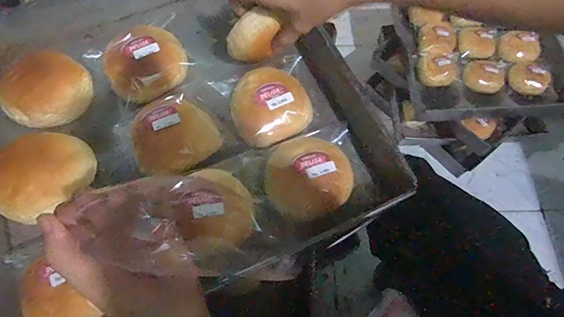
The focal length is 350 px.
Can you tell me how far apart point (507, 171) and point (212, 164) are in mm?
955

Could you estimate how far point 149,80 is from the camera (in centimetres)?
41.8

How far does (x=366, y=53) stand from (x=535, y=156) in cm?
59.5

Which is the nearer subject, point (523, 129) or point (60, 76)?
point (60, 76)

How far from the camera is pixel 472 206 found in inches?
21.77

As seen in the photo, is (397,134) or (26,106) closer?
(26,106)

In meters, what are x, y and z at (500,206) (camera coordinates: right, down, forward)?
(0.613, 0.134, 0.995)

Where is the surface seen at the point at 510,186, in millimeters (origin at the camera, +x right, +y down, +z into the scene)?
(643, 79, 999)

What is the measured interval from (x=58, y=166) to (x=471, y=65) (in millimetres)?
937

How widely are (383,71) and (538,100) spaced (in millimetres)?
391

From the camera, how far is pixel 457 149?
0.956 m

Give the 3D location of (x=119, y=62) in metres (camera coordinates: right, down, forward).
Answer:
(-0.189, -0.111, 0.412)

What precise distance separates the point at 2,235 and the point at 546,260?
116.0 centimetres

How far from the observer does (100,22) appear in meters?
0.481

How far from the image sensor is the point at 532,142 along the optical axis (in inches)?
41.12

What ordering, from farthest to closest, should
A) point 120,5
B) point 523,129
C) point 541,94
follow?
1. point 523,129
2. point 541,94
3. point 120,5

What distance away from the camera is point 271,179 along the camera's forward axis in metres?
0.374

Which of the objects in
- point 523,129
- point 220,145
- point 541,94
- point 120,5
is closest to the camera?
point 220,145

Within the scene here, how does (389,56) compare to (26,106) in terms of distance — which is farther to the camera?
(389,56)

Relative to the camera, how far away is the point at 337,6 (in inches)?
13.31

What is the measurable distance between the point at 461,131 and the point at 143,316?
87.6 centimetres

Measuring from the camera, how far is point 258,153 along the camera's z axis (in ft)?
1.267

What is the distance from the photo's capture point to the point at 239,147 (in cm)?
38.6
